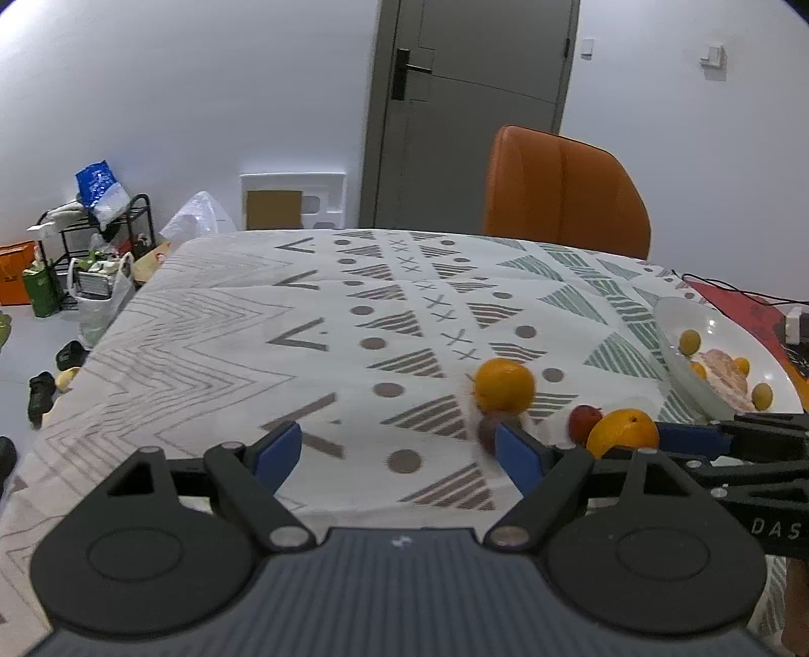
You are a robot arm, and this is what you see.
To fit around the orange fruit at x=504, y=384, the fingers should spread 3.7 centimeters.
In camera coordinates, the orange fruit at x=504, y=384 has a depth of 21.0 centimeters.
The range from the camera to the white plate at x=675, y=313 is 31.8 centimeters.
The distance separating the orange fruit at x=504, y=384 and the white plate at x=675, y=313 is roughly 25.8 centimeters.
